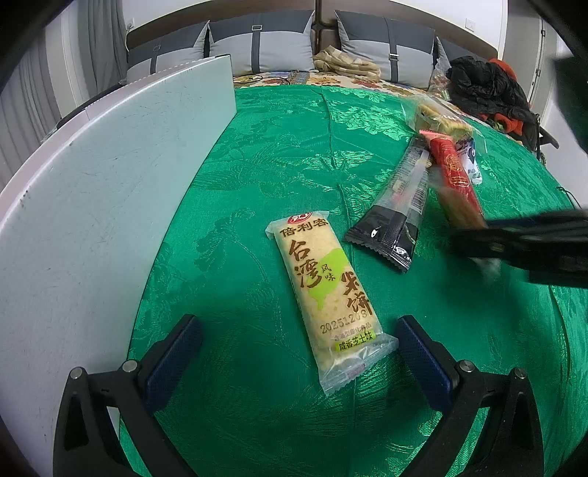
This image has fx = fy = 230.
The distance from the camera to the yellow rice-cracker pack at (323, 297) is 11 cm.
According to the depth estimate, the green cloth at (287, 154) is 21 cm from the camera.
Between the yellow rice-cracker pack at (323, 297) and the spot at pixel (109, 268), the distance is 11 cm.
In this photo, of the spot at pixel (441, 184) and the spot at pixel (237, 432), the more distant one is the spot at pixel (441, 184).
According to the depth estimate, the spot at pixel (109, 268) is 9 cm from the camera.
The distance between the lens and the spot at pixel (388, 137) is 24 cm.
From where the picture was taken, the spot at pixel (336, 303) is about 10 cm away.
